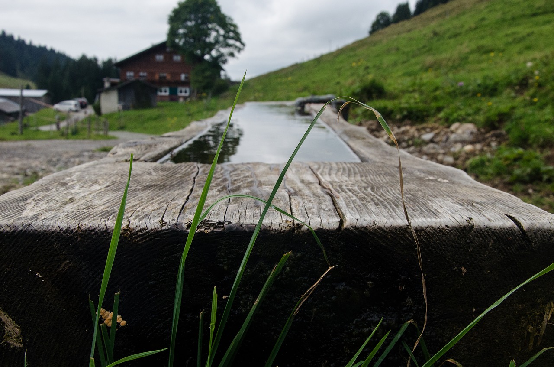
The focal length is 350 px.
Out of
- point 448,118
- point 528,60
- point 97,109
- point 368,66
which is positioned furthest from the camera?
point 97,109

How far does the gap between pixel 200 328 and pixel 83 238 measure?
0.36 m

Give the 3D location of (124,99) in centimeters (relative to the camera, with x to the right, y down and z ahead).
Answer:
(-1378, -765, 3155)

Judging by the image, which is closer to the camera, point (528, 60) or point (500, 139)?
point (500, 139)

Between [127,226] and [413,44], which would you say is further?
[413,44]

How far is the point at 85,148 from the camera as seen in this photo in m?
11.8

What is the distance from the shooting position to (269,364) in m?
0.67

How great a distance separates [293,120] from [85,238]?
13.8 feet

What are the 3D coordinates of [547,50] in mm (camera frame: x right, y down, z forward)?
(6179, -3048, 7961)

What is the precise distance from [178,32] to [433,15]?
21.5 metres

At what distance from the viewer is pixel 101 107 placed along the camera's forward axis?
32625 millimetres

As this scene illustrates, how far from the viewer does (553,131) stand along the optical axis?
4.27 meters

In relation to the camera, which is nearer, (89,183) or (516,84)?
(89,183)

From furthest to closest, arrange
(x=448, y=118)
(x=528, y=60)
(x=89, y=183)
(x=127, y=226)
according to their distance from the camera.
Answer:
1. (x=528, y=60)
2. (x=448, y=118)
3. (x=89, y=183)
4. (x=127, y=226)

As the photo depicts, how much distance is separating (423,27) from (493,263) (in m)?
25.9

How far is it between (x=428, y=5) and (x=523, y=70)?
133ft

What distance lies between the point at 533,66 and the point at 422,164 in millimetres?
6239

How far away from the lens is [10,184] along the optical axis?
5582mm

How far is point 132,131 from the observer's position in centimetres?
2156

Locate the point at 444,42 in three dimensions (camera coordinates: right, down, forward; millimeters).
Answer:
(7018, -5904, 14570)

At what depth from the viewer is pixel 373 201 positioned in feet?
3.32

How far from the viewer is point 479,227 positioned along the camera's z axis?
2.76 feet

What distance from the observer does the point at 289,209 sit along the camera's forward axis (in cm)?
92
